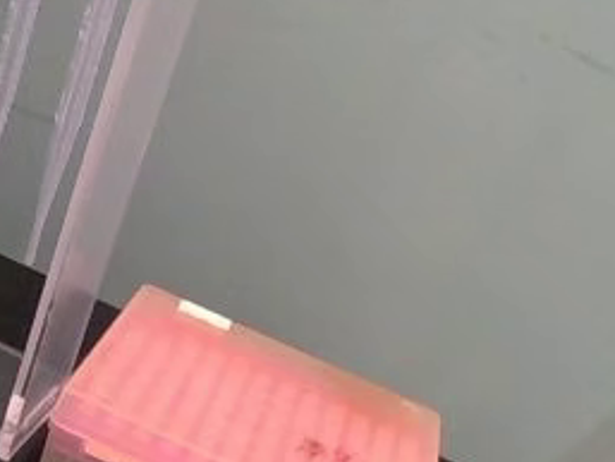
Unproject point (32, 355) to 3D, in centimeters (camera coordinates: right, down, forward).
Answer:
(-8.6, 3.9, 28.5)

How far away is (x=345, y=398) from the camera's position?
0.322 metres

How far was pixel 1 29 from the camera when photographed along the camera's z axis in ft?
2.277

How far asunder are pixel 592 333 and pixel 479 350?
75 mm

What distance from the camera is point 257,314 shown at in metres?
0.736

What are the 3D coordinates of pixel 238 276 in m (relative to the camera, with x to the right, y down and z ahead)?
(-0.054, 0.035, 0.731)

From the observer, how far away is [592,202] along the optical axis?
668 mm

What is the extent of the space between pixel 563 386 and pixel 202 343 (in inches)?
18.20

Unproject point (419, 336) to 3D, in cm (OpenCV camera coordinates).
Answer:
(8.1, 7.9, 72.2)

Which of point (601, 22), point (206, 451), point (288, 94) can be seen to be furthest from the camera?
point (288, 94)

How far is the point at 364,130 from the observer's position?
26.54 inches

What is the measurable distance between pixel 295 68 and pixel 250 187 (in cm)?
9.5

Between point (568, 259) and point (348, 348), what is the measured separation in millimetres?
167

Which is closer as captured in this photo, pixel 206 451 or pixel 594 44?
pixel 206 451

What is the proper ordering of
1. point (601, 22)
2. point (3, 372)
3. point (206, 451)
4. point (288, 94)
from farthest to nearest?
point (288, 94) > point (601, 22) > point (3, 372) > point (206, 451)

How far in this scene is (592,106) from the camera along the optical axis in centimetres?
64.6

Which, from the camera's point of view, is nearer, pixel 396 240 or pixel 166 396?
pixel 166 396

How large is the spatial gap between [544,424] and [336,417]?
1.500ft

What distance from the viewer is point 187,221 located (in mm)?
724

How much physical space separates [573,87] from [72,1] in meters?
0.345

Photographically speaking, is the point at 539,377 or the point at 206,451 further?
the point at 539,377

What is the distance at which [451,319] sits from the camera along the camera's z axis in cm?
71.1

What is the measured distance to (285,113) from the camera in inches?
26.79
